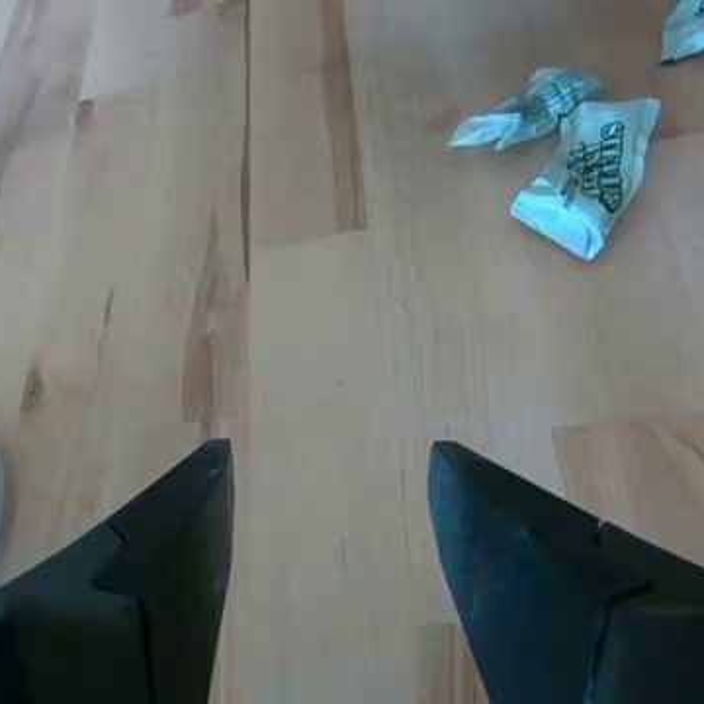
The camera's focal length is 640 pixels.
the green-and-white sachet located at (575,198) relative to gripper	right: 8.0 centimetres; up: 3.6 centimetres; forward: 9.9 centimetres
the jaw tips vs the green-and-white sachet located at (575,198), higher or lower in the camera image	lower
